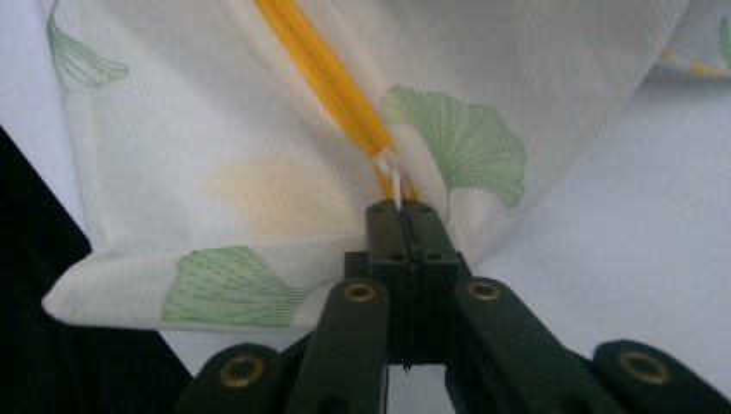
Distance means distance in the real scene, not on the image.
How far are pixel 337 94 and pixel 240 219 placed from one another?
5.3 centimetres

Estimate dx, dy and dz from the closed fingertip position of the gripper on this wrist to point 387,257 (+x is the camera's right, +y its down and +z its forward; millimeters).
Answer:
(-4, 4, -35)

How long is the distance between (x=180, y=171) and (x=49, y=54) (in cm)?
6.7

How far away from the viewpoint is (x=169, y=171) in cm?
11.9

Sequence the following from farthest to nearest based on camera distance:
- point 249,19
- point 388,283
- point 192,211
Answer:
point 249,19
point 192,211
point 388,283

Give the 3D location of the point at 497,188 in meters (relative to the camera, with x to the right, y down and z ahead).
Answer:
(0.041, -0.006, 0.116)

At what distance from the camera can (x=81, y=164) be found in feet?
0.391

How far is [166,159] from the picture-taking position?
0.394ft

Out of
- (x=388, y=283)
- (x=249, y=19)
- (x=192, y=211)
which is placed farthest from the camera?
(x=249, y=19)

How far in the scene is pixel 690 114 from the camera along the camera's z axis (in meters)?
0.157

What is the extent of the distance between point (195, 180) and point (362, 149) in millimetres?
55

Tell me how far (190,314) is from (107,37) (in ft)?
0.323

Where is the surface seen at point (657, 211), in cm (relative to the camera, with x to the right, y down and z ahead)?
(11.0, 0.2, 13.9)

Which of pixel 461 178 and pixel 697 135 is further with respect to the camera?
pixel 697 135

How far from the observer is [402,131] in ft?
0.403

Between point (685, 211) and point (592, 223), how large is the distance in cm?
3.7

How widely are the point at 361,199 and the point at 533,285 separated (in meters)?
0.066

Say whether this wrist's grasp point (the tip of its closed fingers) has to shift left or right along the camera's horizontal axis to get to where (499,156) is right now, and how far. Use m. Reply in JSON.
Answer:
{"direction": "right", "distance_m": 0.033}

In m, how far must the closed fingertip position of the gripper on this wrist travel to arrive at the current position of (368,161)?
0.027

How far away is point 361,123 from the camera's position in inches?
4.94

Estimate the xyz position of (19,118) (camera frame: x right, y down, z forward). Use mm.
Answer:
(-121, -31, 131)

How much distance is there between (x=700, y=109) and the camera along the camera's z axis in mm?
159

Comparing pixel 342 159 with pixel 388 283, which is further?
pixel 342 159

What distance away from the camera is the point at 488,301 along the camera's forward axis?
6.7cm

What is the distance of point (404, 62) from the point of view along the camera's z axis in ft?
0.418

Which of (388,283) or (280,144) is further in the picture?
(280,144)

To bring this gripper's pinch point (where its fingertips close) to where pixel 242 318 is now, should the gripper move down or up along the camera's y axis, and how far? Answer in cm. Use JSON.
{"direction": "down", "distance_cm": 2.6}
